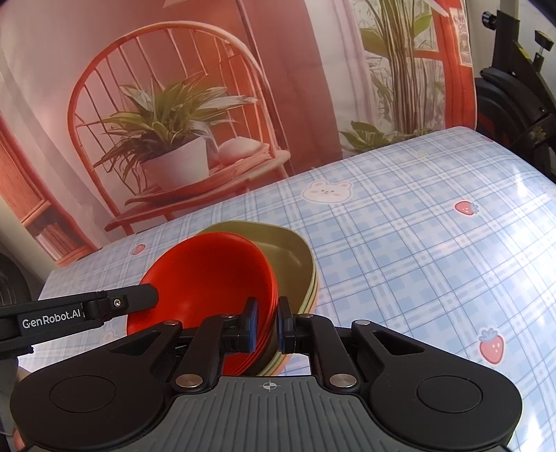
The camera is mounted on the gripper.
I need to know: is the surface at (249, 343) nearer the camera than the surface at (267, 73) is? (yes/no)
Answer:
yes
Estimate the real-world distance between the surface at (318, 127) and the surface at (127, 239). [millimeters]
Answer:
approximately 430 mm
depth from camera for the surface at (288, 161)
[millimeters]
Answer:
approximately 554 mm
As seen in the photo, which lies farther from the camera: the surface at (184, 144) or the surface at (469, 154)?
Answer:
the surface at (184, 144)
